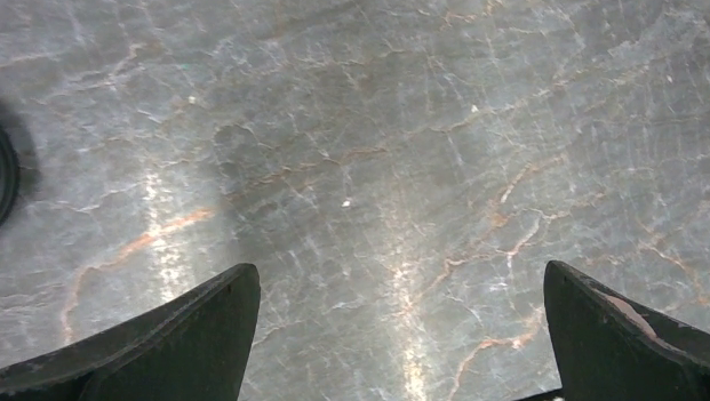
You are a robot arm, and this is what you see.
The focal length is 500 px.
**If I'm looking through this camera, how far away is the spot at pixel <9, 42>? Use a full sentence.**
The image puts the spot at pixel <9, 42> at a depth of 0.272 m.

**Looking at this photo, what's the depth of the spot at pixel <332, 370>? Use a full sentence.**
The camera sees the spot at pixel <332, 370> at a depth of 0.319 m.

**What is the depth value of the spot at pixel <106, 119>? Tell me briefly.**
The depth of the spot at pixel <106, 119> is 0.283 m.

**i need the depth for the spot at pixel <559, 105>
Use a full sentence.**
The spot at pixel <559, 105> appears at a camera distance of 0.341 m.

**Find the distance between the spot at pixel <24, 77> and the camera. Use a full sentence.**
Measured from the camera, the spot at pixel <24, 77> is 0.274 m away.

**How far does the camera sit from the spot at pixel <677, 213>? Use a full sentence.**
The z-distance from the camera to the spot at pixel <677, 213> is 0.371 m.

